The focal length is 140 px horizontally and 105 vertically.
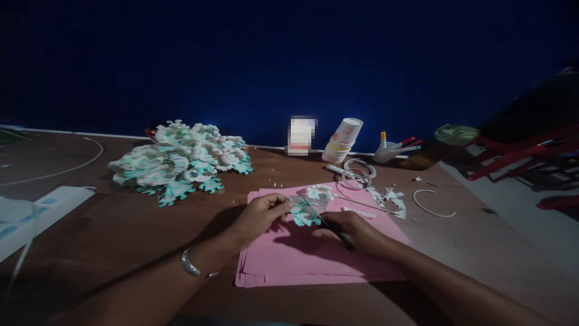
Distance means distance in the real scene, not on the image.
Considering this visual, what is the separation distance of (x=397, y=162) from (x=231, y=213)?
0.564 meters

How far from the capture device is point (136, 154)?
1.093 ft

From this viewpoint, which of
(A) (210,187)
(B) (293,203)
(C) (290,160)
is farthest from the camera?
(C) (290,160)

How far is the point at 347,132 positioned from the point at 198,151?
0.384 meters

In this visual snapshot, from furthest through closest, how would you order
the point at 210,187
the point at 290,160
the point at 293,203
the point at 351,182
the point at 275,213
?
the point at 290,160
the point at 351,182
the point at 210,187
the point at 293,203
the point at 275,213

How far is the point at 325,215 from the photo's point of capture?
0.260 metres

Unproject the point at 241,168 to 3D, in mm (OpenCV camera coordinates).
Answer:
(-124, 15, 420)

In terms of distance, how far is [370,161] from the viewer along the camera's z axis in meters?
0.520

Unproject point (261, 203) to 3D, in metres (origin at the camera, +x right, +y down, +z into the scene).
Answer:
(-0.039, 0.092, 0.254)

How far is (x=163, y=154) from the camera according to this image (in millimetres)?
328

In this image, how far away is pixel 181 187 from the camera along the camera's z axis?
13.56 inches

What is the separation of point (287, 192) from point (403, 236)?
0.275 meters

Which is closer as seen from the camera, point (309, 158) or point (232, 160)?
point (232, 160)

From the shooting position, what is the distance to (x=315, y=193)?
1.210 ft

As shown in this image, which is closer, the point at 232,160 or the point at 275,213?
the point at 275,213

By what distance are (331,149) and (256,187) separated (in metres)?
0.271

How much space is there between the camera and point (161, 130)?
33.1 cm

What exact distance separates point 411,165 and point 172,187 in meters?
0.711

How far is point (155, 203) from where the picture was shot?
0.328 meters

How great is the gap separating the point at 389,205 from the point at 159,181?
0.556m

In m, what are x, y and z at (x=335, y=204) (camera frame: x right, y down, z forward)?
(0.126, 0.130, 0.356)

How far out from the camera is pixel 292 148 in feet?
1.616
